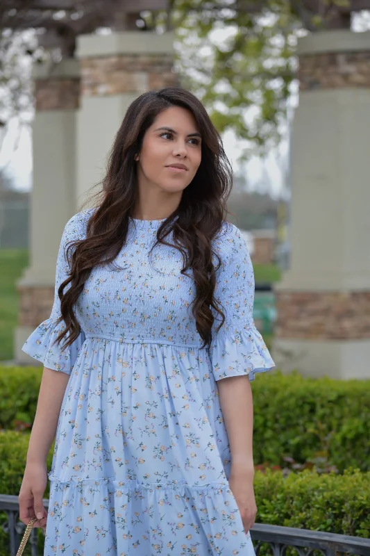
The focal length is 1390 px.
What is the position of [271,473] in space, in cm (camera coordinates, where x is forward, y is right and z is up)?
(604, 37, -85)

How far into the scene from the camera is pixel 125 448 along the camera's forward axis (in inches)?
148

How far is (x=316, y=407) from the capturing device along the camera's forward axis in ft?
27.5

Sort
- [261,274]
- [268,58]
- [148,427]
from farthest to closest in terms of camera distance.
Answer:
1. [261,274]
2. [268,58]
3. [148,427]

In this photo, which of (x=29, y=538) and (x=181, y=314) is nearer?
(x=181, y=314)

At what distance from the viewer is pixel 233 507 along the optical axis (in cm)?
366

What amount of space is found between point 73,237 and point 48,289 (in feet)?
40.7

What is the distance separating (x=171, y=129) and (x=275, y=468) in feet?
12.8

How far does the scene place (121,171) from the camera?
4033 mm

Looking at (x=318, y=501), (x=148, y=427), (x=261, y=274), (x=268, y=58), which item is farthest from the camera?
(x=261, y=274)

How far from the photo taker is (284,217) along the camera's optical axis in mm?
50627

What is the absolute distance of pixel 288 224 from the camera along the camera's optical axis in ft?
52.7

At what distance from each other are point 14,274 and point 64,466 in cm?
3454

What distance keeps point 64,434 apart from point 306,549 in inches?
58.6

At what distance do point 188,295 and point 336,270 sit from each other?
10415 millimetres

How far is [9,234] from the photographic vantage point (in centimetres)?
4184

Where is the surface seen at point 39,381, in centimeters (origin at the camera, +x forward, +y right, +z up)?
(893, -93, -66)

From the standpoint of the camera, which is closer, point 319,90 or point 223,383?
point 223,383

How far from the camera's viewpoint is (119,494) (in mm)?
3725

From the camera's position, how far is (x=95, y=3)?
47.2 ft

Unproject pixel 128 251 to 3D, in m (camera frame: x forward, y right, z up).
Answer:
(3.93, -0.16, 0.08)

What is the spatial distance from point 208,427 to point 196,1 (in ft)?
43.8

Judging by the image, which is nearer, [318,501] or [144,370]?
[144,370]
